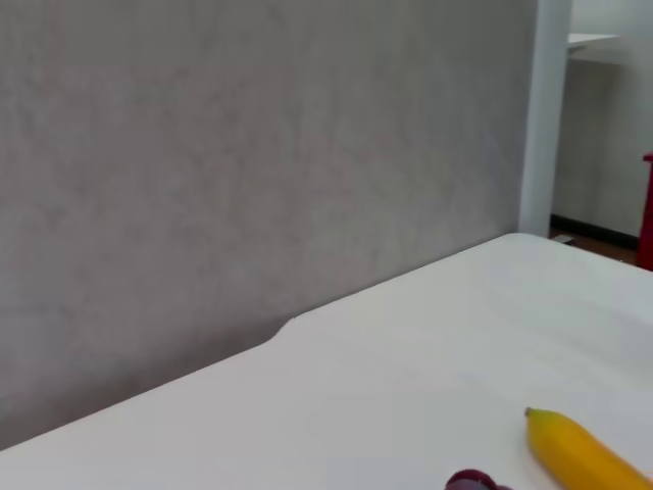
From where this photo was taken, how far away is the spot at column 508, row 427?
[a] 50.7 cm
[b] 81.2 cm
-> a
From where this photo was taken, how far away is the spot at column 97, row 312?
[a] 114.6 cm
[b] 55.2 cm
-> b
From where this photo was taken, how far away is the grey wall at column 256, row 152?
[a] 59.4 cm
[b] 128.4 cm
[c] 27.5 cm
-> a
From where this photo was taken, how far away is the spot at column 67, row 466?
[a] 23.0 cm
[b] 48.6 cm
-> b
